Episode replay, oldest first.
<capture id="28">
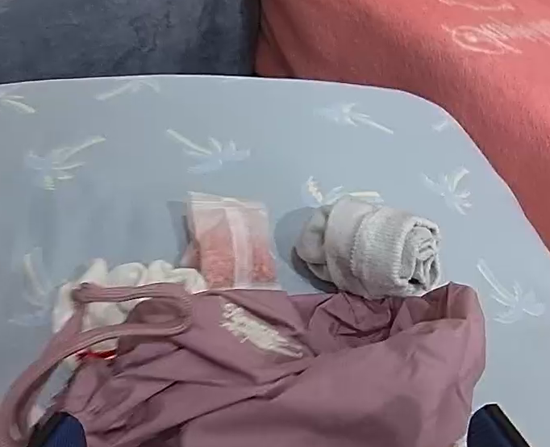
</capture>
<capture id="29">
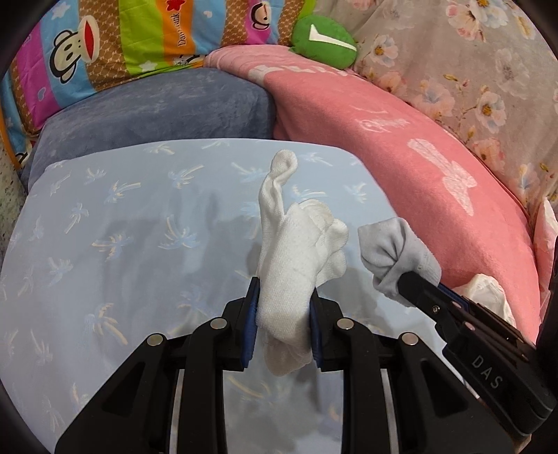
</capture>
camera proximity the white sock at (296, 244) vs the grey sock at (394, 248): white sock
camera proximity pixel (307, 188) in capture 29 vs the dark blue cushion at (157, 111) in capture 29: pixel (307, 188) in capture 29
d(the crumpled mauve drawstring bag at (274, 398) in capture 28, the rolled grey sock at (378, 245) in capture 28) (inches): 4.3
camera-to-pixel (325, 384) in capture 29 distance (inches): 6.0
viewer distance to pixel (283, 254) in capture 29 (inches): 4.0
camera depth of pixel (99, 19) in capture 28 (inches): 19.5
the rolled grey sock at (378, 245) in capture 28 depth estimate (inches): 8.6
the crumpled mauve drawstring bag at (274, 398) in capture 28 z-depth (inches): 5.0
